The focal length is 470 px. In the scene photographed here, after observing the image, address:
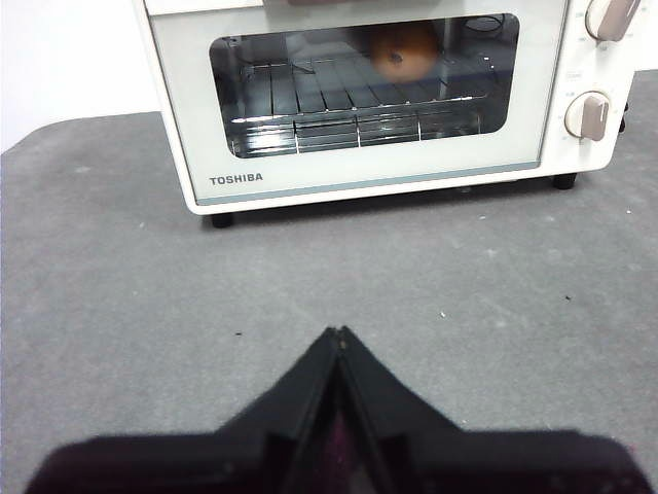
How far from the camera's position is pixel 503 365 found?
270 millimetres

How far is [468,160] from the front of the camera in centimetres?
39.5

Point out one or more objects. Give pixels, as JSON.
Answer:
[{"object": "oven", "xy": [360, 98]}]

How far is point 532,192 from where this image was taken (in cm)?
43.6

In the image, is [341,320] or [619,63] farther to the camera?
[619,63]

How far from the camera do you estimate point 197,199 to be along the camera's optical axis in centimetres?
38.5

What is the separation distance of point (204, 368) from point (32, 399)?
3.88 inches

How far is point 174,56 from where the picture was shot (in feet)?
1.070

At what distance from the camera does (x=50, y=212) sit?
0.469 metres

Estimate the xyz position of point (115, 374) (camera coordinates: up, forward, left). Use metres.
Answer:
(-0.077, 0.284, 0.134)

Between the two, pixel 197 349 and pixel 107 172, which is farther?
pixel 107 172

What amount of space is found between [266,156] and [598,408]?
279 mm

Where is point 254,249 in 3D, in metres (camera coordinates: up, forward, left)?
(-0.002, 0.388, 0.068)

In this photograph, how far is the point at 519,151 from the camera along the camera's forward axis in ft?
1.301

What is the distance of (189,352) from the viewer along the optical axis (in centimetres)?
29.5

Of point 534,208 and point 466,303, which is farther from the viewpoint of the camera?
point 534,208

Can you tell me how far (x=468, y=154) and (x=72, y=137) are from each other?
1.809 feet

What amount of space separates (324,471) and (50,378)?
25.3 cm
